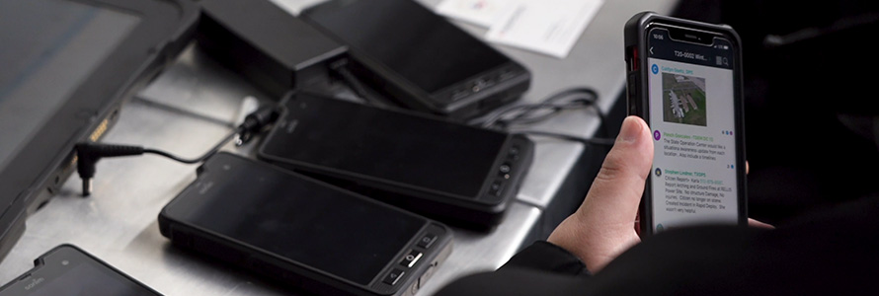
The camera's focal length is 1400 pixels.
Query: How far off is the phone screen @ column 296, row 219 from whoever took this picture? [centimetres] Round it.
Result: 72 cm
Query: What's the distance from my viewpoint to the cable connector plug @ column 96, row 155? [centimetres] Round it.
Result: 75 cm
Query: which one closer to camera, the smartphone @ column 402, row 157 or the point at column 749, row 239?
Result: the point at column 749, row 239
